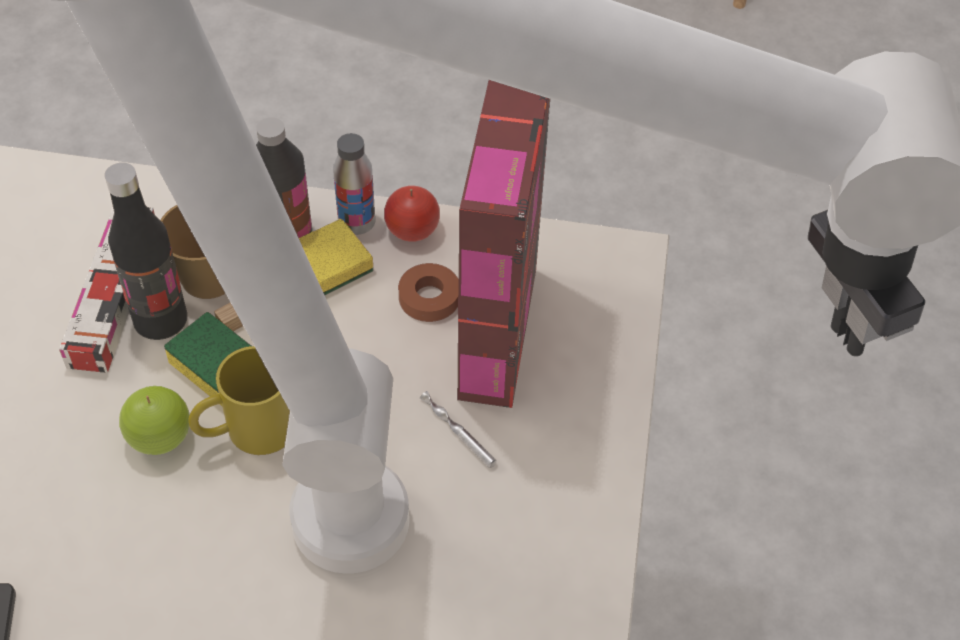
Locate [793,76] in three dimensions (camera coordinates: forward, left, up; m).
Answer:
(0.843, -0.197, 0.153)

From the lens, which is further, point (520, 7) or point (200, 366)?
point (200, 366)

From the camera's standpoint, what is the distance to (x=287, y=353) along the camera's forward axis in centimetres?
105.6

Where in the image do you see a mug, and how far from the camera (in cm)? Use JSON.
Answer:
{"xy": [246, 419], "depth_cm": 133.2}

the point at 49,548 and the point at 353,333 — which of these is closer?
the point at 49,548

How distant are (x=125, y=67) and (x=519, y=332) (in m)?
0.61

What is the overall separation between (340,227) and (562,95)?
0.75 meters

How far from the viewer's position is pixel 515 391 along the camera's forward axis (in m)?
1.44

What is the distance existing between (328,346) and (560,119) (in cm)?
173.0

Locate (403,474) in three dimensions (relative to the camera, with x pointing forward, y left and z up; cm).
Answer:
(137.4, 7.8, -15.8)

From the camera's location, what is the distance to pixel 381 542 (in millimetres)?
1288

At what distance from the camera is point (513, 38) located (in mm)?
795

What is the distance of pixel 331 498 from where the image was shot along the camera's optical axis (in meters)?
1.24

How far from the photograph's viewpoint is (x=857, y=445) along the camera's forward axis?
2267mm

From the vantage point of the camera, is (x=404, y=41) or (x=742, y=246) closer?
(x=404, y=41)

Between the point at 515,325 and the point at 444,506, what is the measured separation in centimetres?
20.0

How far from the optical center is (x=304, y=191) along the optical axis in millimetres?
1496

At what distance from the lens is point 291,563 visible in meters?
1.31
